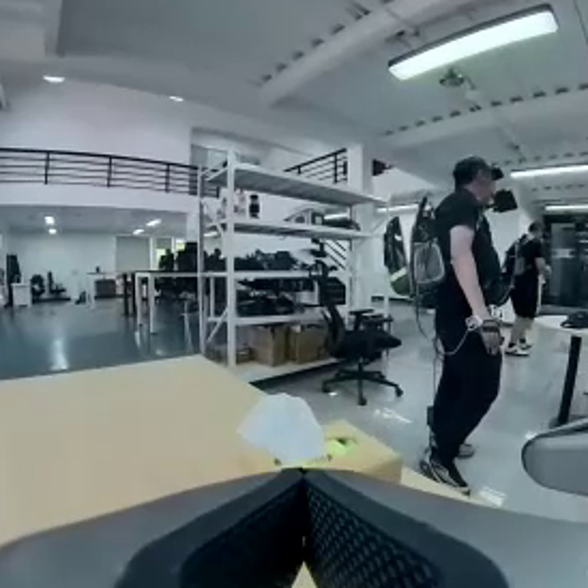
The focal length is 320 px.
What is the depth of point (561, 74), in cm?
206.4
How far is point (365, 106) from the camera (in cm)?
318.8
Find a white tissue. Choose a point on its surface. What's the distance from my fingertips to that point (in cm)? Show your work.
Where the fingertips would meet: at (325, 465), depth ≈ 11.0 cm
White tissue: at (282, 423), depth ≈ 36.4 cm
Forward = object depth − fingertip depth = 36.4 − 11.0 = 25.4 cm
Right of the fingertips ≈ -3.2 cm
Down from the fingertips ≈ 7.1 cm
Total distance = √(forward² + right² + down²) = √(25.4² + (-3.2)² + 7.1²) = 26.6 cm
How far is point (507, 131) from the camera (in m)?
3.231
